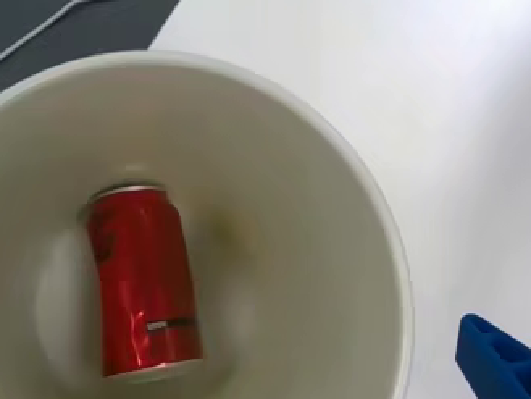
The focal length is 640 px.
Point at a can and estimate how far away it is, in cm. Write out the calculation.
Position in the image: (147, 289)
Opposite edges: (130, 184), (154, 378)
Size in pixels = sqrt((154 - 130)**2 + (378 - 184)**2) = 195 px
Physical size ~ 12.5 cm
Distance = focal length * physical size / size in pixels = 640 * 12.5 / 195 = 41.0 cm
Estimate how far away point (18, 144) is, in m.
0.285
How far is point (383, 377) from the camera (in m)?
0.258
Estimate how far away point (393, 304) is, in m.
0.259
